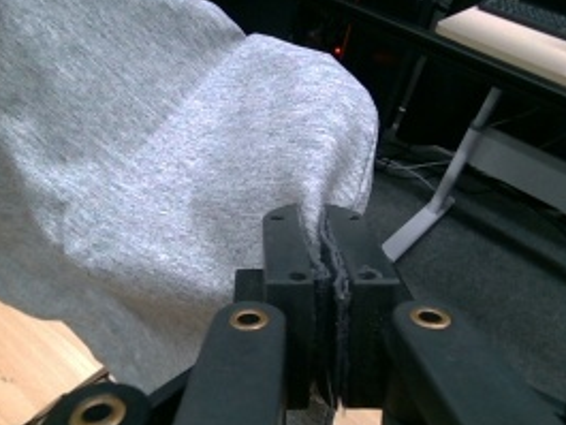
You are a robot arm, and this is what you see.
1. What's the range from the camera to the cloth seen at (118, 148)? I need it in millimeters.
168 millimetres.
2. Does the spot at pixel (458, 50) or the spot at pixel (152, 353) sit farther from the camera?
The spot at pixel (458, 50).
